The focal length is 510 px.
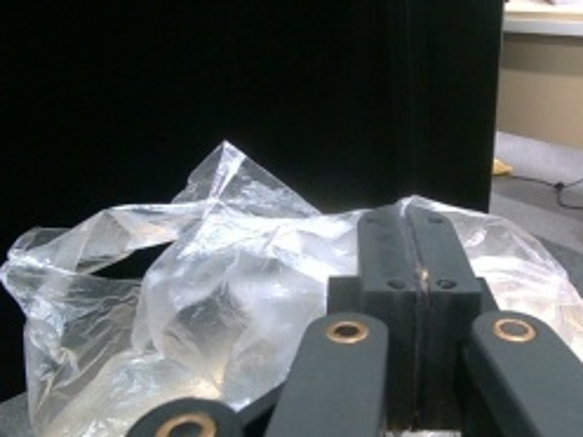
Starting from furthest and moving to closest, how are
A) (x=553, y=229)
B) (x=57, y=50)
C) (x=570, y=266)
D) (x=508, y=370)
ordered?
(x=553, y=229) → (x=570, y=266) → (x=57, y=50) → (x=508, y=370)

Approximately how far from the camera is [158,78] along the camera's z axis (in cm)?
113.4

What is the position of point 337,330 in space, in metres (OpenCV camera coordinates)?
(0.007, 0.016, 0.074)

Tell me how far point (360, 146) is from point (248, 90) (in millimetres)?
419

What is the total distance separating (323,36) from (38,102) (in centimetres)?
67.6

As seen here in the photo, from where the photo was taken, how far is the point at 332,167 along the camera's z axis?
4.911ft

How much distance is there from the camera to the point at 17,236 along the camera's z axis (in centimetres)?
109.7

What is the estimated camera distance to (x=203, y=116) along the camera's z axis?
4.006 ft

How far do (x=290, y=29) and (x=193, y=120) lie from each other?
1.080 ft

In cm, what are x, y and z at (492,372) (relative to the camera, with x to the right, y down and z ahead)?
(2.6, 2.0, 6.3)

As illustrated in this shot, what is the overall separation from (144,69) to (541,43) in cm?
115.2

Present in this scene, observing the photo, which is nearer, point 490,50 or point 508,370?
point 508,370

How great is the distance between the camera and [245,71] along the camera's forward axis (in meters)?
1.239

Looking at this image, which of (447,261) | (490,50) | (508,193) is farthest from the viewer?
(508,193)

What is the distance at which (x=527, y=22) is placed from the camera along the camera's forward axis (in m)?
1.478

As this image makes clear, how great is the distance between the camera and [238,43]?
3.949 ft

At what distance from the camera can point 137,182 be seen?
1.190 meters

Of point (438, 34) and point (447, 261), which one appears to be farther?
point (438, 34)

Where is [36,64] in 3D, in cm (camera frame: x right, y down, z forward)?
(-46.9, -28.7, 100.5)

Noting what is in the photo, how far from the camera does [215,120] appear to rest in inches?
48.88

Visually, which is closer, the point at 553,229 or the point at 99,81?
the point at 99,81

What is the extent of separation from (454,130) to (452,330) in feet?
4.646

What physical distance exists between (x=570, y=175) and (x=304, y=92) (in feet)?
4.584
